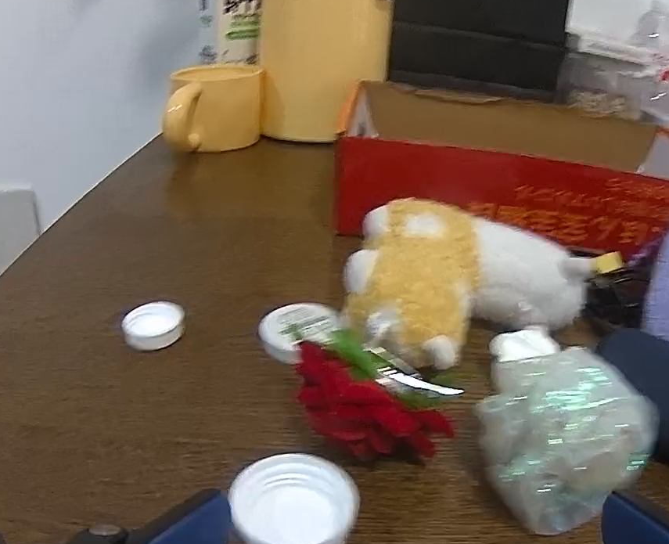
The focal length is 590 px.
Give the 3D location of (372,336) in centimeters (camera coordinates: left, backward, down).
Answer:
(-1.6, -24.2, 2.7)

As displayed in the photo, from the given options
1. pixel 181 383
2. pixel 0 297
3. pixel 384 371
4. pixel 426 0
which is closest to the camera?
pixel 384 371

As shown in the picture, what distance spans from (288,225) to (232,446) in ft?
0.707

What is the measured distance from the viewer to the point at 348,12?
1.792 ft

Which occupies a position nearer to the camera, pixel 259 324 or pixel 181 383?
pixel 181 383

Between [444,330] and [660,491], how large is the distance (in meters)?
0.115

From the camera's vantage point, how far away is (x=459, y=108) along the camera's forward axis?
0.564m

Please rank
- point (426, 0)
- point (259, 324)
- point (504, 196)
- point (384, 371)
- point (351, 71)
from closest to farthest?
point (384, 371) → point (259, 324) → point (504, 196) → point (351, 71) → point (426, 0)

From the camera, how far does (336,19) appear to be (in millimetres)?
548

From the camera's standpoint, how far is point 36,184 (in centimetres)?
93.6

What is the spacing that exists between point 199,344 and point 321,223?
16.3 cm

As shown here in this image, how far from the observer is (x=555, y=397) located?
17.8 centimetres

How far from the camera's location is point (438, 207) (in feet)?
0.973

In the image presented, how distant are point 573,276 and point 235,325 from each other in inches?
6.92

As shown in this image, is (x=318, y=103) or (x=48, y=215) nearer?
(x=318, y=103)

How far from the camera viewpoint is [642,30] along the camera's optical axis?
723mm

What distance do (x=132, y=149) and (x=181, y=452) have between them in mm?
779

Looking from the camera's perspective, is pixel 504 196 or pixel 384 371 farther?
pixel 504 196

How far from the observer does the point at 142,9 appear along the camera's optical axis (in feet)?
2.609

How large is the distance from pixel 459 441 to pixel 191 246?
23.1cm

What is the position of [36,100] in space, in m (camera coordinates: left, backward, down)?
(0.507, -0.868, -0.299)

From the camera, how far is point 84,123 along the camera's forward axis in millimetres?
883

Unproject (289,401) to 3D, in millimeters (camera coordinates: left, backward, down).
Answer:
(20, -248, 55)
